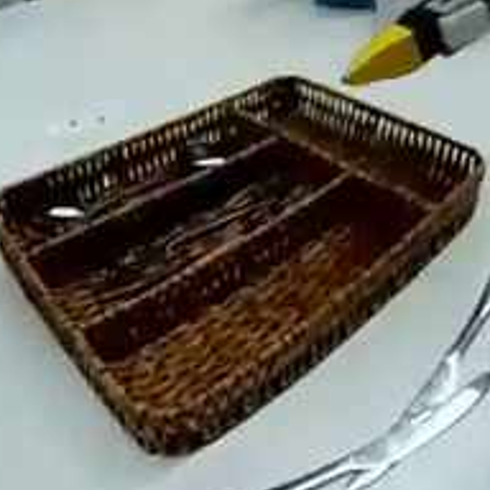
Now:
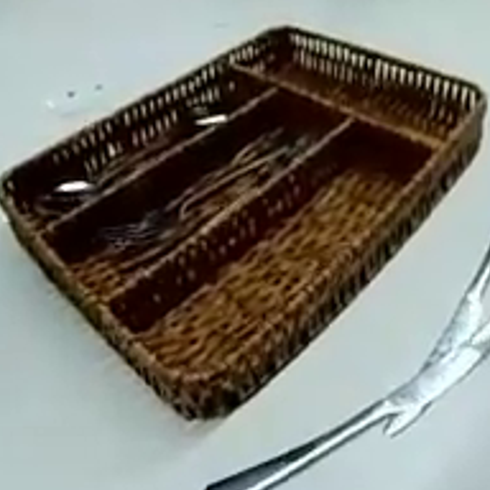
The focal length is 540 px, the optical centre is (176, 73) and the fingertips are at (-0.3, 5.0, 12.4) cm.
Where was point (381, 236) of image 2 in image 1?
[365, 292]
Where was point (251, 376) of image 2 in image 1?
[218, 418]
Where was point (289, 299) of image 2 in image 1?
[264, 347]
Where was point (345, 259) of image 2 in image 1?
[326, 312]
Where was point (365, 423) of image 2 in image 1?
[326, 477]
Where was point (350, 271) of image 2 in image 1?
[330, 325]
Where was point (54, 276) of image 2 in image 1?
[35, 298]
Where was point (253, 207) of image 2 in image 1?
[240, 253]
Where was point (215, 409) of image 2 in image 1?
[178, 447]
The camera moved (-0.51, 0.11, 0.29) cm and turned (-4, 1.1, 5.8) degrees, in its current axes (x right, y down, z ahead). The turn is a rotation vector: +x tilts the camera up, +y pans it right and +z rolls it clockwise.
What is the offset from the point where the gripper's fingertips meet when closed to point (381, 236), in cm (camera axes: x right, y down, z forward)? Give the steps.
Same point in image 1: (365, 292)
Lens distortion: too large to triangulate
Estimated depth ≈ 32.3 cm
Right of the camera ≈ 13.4 cm
Down from the camera ≈ 10.6 cm
Offset = (right, down, depth) - fingertips = (13.4, 10.6, 32.3) - (-0.3, 5.0, 12.4) = (13.7, 5.6, 19.9) cm
Is that point where the fingertips would close? no
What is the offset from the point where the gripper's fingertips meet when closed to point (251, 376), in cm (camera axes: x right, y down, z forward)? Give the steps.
Same point in image 1: (218, 418)
Lens distortion: too large to triangulate
Estimated depth ≈ 26.5 cm
Right of the camera ≈ 4.2 cm
Down from the camera ≈ 16.9 cm
Offset = (right, down, depth) - fingertips = (4.2, 16.9, 26.5) - (-0.3, 5.0, 12.4) = (4.5, 11.9, 14.1) cm
Is that point where the fingertips would close? no
